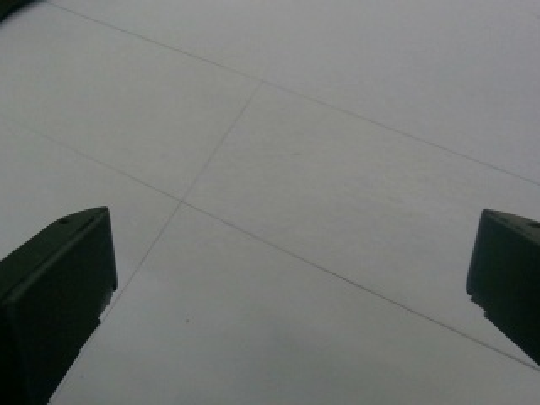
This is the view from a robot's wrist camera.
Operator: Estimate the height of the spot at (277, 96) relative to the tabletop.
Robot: 0.0 centimeters.
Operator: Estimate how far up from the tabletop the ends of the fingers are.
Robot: 6.9 centimeters.
